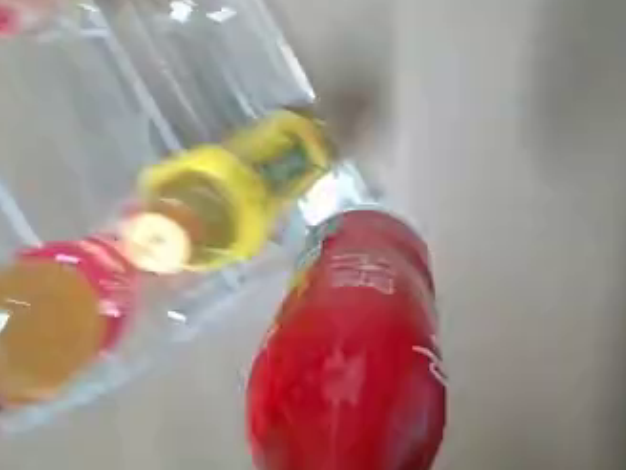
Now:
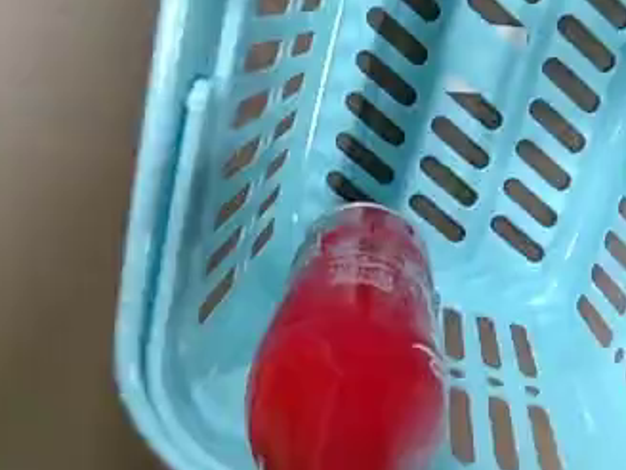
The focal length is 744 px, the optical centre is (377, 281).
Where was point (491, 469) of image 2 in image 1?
out of view
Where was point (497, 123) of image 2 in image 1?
out of view
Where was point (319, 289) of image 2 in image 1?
moved
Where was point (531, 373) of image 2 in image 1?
out of view
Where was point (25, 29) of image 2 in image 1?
out of view
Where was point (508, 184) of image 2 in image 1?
out of view
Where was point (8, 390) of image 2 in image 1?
[597, 455]
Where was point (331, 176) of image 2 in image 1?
out of view
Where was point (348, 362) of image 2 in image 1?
moved
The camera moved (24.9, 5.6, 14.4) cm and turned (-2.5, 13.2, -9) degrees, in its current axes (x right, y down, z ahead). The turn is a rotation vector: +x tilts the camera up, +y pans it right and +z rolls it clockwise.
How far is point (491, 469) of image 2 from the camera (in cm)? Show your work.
In image 1: out of view, so can't triangulate
Depth ≈ 30.5 cm
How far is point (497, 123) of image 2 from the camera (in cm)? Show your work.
In image 1: out of view, so can't triangulate
Depth ≈ 39.9 cm
